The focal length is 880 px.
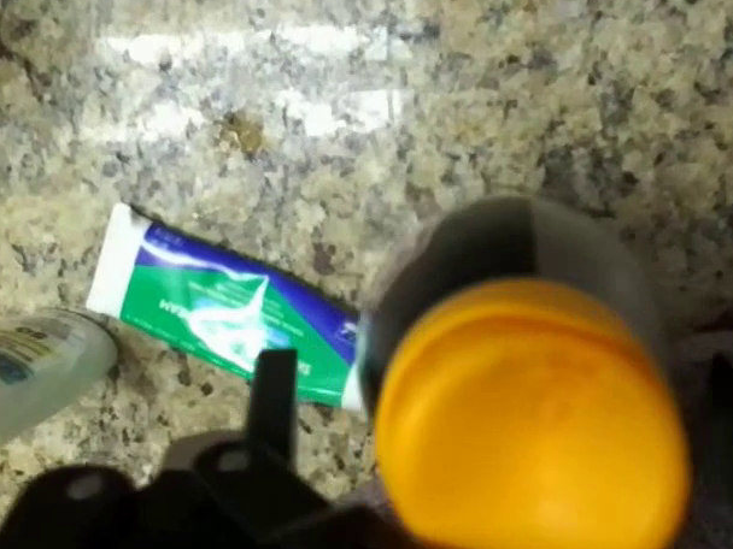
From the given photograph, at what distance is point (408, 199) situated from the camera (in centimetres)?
27.0

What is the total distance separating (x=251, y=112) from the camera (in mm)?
271

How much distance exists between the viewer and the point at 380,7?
26.2cm

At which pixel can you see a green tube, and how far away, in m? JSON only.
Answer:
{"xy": [232, 305], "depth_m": 0.272}

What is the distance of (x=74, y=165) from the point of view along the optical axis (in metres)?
0.281

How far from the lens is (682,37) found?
255mm

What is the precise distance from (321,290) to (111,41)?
0.101m

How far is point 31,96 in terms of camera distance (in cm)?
27.9

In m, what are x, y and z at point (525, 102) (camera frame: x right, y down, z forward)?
(0.046, -0.051, 0.262)

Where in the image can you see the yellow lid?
(533, 438)

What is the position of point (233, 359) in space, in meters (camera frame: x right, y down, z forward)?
(-0.042, 0.026, 0.274)

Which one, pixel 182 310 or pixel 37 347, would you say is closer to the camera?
pixel 37 347

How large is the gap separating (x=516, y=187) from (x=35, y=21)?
157 millimetres

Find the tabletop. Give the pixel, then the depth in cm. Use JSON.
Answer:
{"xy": [684, 29], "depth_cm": 25.4}

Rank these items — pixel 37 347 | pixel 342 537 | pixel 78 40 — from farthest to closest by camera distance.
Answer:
pixel 78 40 > pixel 37 347 > pixel 342 537

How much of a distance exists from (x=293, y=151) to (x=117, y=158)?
0.057 metres

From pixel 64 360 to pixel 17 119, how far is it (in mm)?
83

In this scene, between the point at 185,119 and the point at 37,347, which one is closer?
the point at 37,347

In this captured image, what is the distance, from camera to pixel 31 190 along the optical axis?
28.4 cm

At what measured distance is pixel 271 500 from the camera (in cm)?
10.8
